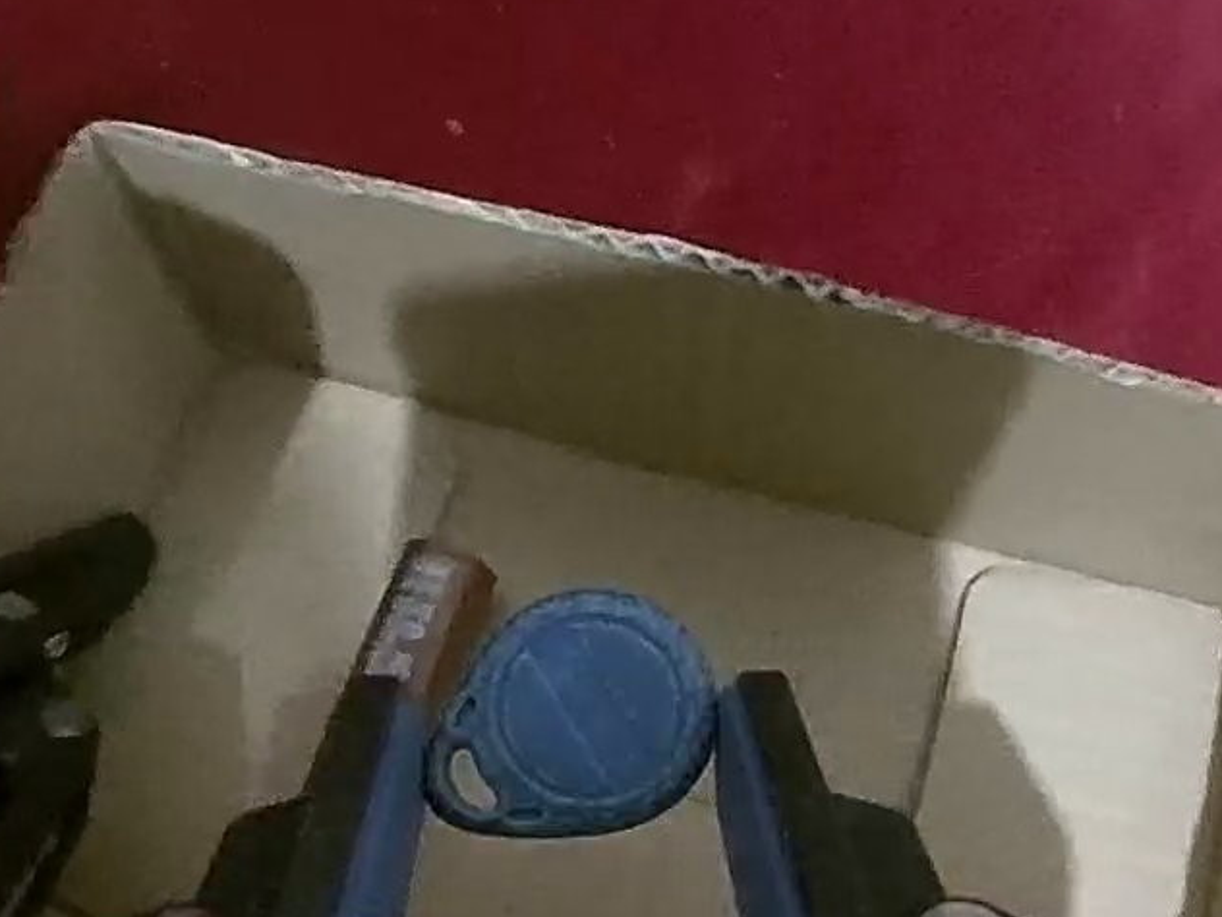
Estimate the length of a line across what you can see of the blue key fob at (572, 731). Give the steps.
Actual size ≈ 2.7 cm
Edge pixels: (572, 591), (572, 838)
Apparent size = 838 - 591 = 247 px
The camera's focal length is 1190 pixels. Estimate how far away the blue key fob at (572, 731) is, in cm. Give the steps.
Distance from the camera = focal length × actual size / apparent size = 1190 × 2.7 / 247 = 13.0 cm
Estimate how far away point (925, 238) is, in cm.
23.2
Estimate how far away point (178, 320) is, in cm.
20.9
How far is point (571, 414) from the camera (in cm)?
20.3
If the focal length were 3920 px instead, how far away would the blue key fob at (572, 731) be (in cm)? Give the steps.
Distance from the camera = focal length × actual size / apparent size = 3920 × 2.7 / 247 = 42.9 cm
